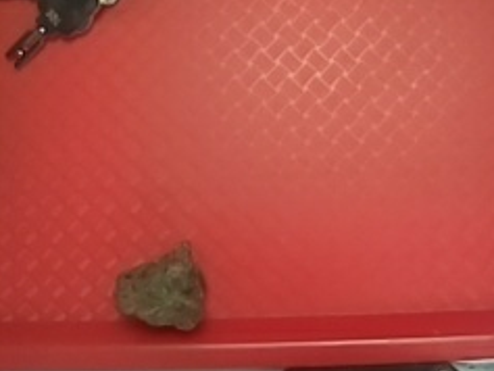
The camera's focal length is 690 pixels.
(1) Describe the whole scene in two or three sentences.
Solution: A red surface with a woven-looking texture fills most of the view, and light reflects off its upper part. A rough, brownish-green lump like a rock lies near the raised bottom edge. A dark object with shiny metal parts is partly cut off in the top left corner.
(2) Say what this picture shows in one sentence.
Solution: A rough, brownish-green lump that looks like a rock sits on a red tray with a woven pattern, with a dark and metallic object partly in view at the top left.
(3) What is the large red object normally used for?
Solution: Carrying or holding things
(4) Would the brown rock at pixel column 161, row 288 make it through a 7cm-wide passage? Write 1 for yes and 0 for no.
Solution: 1
